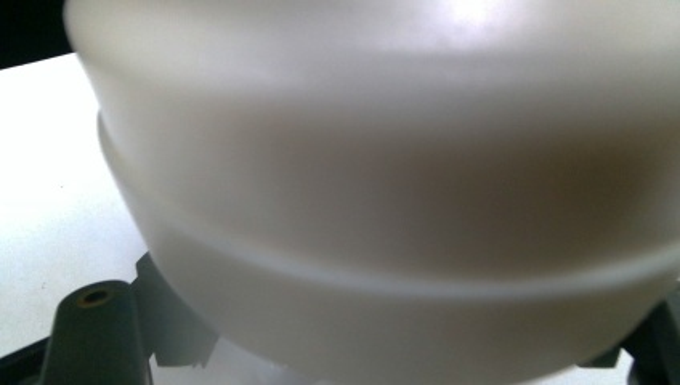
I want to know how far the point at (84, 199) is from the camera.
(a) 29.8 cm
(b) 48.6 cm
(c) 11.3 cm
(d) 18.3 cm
(d)
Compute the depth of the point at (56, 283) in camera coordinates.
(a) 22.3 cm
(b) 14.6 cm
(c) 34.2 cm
(b)
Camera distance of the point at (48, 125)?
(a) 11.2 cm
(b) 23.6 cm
(b)
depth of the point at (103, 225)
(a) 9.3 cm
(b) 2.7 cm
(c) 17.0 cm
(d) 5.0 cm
(c)
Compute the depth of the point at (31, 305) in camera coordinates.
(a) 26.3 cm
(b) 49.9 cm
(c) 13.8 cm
(c)
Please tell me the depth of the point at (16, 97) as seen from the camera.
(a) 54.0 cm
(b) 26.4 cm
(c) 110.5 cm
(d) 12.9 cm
(b)
